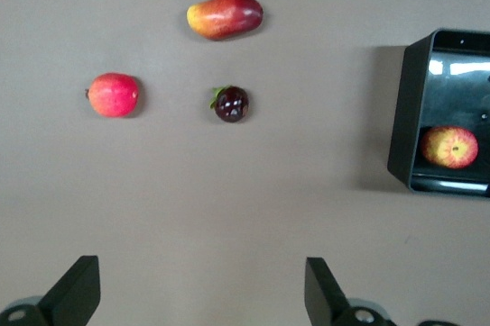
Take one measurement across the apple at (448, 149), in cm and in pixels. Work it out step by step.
Actual size: about 6.4 cm
Edges: (446, 166), (452, 126)
Apparent size = sqrt((452 - 446)^2 + (166 - 126)^2) = 40 px
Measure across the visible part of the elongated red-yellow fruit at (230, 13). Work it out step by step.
Actual size: about 11.6 cm
Edges: (190, 26), (260, 5)
Apparent size = sqrt((260 - 190)^2 + (26 - 5)^2) = 73 px
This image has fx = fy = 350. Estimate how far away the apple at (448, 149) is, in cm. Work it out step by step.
Depth = focal length * actual size / apparent size = 350 * 6.4 / 40 = 56.0 cm
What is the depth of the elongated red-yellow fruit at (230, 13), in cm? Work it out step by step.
Depth = focal length * actual size / apparent size = 350 * 11.6 / 73 = 55.6 cm
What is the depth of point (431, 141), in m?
0.558
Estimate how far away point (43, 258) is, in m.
0.679
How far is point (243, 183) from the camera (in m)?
0.636
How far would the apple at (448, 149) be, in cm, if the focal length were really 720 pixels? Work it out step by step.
Depth = focal length * actual size / apparent size = 720 * 6.4 / 40 = 115.2 cm
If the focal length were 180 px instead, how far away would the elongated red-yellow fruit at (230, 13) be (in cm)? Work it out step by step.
Depth = focal length * actual size / apparent size = 180 * 11.6 / 73 = 28.6 cm
